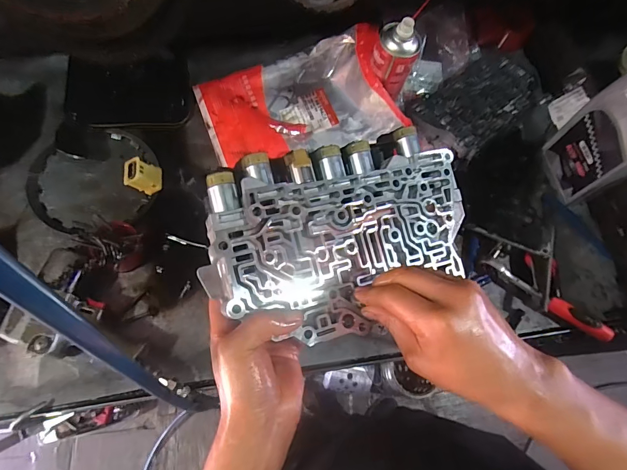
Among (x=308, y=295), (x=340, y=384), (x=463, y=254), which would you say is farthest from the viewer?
(x=340, y=384)

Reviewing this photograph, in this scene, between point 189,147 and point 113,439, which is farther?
point 113,439

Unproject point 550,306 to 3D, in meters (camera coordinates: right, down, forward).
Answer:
(0.346, 0.104, 0.564)

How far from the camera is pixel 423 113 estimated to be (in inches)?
26.91

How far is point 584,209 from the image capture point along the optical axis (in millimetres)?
653

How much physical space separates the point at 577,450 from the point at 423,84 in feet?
2.105

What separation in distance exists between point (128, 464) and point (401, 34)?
1.393 metres

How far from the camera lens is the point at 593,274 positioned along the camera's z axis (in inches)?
24.08

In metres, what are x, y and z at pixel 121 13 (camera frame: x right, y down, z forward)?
(-0.185, -0.214, 0.372)

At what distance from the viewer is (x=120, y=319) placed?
0.559 meters

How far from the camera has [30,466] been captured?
116.9cm

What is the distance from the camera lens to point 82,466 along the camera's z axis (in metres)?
1.183

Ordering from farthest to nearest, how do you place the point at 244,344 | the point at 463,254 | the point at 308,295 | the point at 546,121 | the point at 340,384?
the point at 340,384
the point at 546,121
the point at 463,254
the point at 308,295
the point at 244,344

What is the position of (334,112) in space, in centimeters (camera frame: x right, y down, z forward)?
(3.8, -21.9, 68.7)

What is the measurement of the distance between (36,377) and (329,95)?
2.051 ft

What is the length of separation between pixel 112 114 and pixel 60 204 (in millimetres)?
176

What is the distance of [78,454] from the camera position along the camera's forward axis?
46.62 inches

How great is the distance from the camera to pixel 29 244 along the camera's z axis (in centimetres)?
58.2

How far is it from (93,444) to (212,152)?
1082 mm

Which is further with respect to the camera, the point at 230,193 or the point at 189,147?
the point at 189,147

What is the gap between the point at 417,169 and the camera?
1.274ft

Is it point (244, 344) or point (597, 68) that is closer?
point (244, 344)
